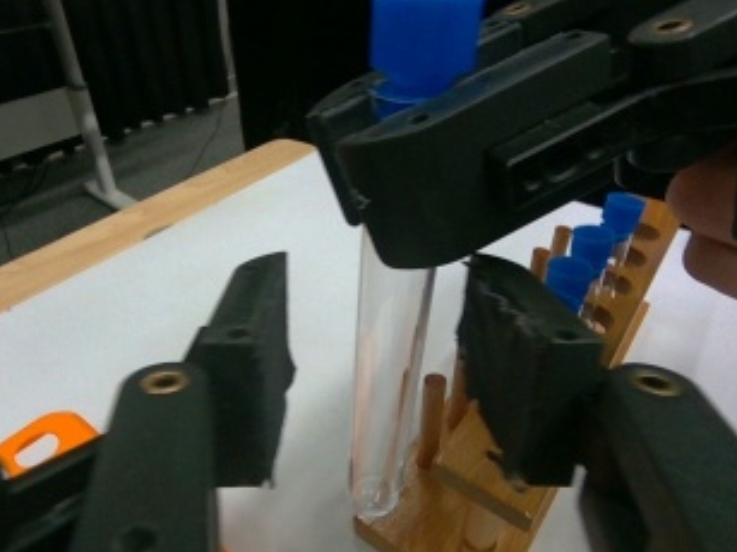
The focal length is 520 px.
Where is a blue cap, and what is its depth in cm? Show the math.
Position in the image: (426, 20)
Endpoints: (370, 52), (474, 52)
Size in pixels = 474 - 370 = 104 px
Physical size: about 1.6 cm
Depth = focal length * physical size / size in pixels = 520 * 1.6 / 104 = 8.0 cm
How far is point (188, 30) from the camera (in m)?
2.342
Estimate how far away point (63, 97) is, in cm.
160.8
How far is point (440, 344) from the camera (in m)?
0.341
